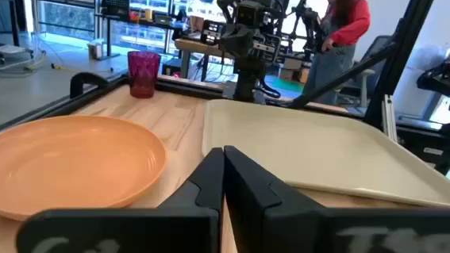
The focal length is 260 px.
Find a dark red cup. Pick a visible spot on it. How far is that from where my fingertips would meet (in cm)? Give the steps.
Where the fingertips would meet: pixel (222, 157), depth ~ 11.0 cm
Dark red cup: pixel (144, 61), depth ~ 65.6 cm
Ahead = object depth - fingertip depth = 65.6 - 11.0 = 54.6 cm
Right of the fingertips ~ -14.9 cm
Down from the fingertips ~ -15.0 cm
Total distance = sqrt(ahead**2 + right**2 + down**2) = sqrt(54.6**2 + (-14.9)**2 + (-15.0)**2) = 58.6 cm
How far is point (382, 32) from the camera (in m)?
3.497
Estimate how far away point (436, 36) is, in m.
3.222
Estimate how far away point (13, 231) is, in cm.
26.2
